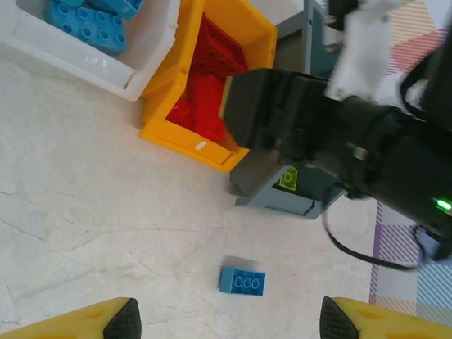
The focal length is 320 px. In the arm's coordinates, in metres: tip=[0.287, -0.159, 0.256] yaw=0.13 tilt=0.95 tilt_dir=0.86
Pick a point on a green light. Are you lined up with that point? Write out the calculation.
Green light: pixel (443, 205)
Going straight down, the gripper lands at: (16, 260)
Error right in the image: about 0.127 m
Error up in the image: about 0.036 m
Image right, in the arm's axes = (cos(yaw), sin(yaw)) = (cos(0.13), sin(0.13)) = (0.992, 0.130)
Image up, in the arm's axes = (-sin(yaw), cos(yaw)) = (-0.130, 0.992)
Move = error right * image right + error up * image up = 0.127 * (0.992, 0.130) + 0.036 * (-0.130, 0.992) = (0.121, 0.052) m
Goal = tip + move = (0.287, -0.159) + (0.121, 0.052) = (0.408, -0.107) m
Distance to move = sqrt(0.121^2 + 0.052^2) = 0.132 m
Lined up (within 0.02 m)? 0.132 >= 0.02, so no
